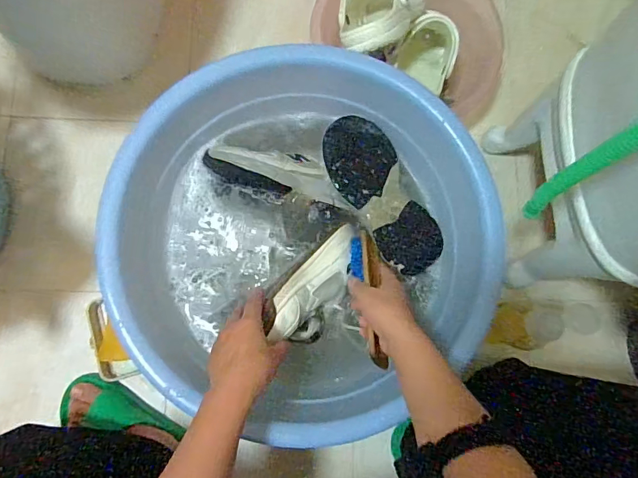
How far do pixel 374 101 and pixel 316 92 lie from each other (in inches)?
3.40

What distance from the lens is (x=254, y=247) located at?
2.134 ft

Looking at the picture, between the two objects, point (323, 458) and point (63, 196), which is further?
point (63, 196)

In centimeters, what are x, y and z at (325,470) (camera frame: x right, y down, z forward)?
(1.0, 36.9, 69.3)

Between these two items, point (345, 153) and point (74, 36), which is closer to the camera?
point (345, 153)

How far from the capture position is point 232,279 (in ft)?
2.13

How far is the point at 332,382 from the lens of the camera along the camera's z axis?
609 mm

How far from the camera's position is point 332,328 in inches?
25.22

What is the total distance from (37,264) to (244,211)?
432mm

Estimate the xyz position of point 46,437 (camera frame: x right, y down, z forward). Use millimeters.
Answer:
(-329, 240, 525)

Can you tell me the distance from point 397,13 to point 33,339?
2.429 feet

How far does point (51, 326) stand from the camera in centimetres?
70.9

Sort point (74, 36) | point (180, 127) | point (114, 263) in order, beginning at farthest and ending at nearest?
point (74, 36) → point (180, 127) → point (114, 263)

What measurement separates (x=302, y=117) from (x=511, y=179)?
404mm

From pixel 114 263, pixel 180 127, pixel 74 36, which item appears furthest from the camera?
pixel 74 36

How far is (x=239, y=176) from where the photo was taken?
2.168 feet

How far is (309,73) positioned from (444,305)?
14.99 inches

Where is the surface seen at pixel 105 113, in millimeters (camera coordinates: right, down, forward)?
(-395, -232, 806)

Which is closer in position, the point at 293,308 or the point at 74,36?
the point at 293,308

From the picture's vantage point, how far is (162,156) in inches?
23.26

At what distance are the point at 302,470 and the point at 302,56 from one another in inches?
24.68

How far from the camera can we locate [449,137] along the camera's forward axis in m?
0.59

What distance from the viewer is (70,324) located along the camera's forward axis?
718 millimetres
